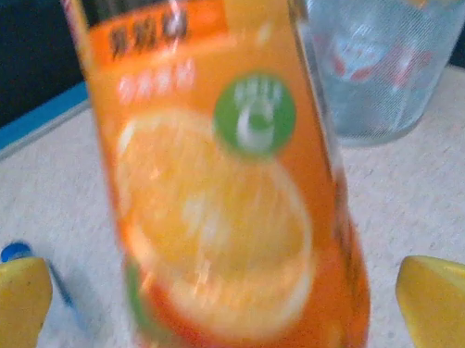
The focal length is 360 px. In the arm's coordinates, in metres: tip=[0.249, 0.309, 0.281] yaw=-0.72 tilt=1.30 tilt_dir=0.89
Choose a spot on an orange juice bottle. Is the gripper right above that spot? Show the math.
Orange juice bottle: pixel (183, 6)
Going straight down, the gripper lands at: (222, 276)
Gap right in the image ≈ 0.001 m
Gap up in the image ≈ 0.020 m
Image right, in the arm's axes = (cos(yaw), sin(yaw)) = (cos(-0.72), sin(-0.72)) = (0.752, -0.659)
Image up, in the arm's axes = (-sin(yaw), cos(yaw)) = (0.659, 0.752)
Move = gap right × image right + gap up × image up = 0.001 × (0.752, -0.659) + 0.020 × (0.659, 0.752) = (0.014, 0.014) m
Target = tip + move = (0.249, 0.309) + (0.014, 0.014) = (0.263, 0.323) m
Distance to move = √(0.014² + 0.014²) = 0.01980 m
Lined up (within 0.02 m)? 0.01980 < 0.02, so yes
